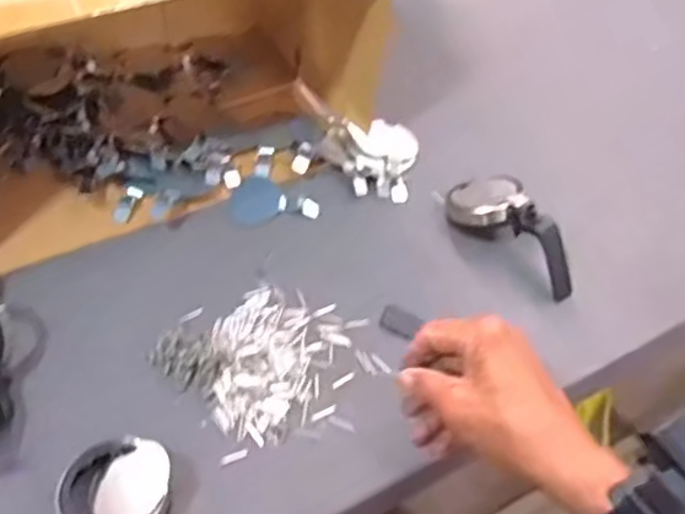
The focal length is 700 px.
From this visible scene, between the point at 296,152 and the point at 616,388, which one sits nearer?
the point at 296,152

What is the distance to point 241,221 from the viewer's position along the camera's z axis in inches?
25.01

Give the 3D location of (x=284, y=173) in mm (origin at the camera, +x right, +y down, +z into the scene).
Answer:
(-57, -80, 657)

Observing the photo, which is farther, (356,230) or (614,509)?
(356,230)

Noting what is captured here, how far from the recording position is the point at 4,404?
1.630ft

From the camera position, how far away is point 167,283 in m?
0.602

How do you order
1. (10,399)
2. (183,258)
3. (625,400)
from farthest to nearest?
(625,400), (183,258), (10,399)

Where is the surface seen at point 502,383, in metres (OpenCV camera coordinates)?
(0.091, 0.072, 0.432)

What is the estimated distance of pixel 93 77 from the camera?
66.0 centimetres

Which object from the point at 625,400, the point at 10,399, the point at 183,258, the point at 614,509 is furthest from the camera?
the point at 625,400

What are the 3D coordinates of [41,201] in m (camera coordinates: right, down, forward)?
(-0.272, -0.050, 0.609)

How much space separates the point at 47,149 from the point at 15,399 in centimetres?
24.2

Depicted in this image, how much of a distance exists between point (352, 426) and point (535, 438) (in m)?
0.153

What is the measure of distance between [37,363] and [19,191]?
17.1cm

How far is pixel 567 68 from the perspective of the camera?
1.475 metres

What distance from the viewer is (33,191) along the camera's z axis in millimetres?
612

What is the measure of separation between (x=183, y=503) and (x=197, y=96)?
39.8 cm

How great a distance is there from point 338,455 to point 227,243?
212 mm

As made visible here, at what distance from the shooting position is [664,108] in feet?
4.682

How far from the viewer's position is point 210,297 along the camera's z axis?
1.995ft

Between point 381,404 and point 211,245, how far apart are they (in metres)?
0.204

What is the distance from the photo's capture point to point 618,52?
1427mm

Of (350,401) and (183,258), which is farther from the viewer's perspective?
(183,258)
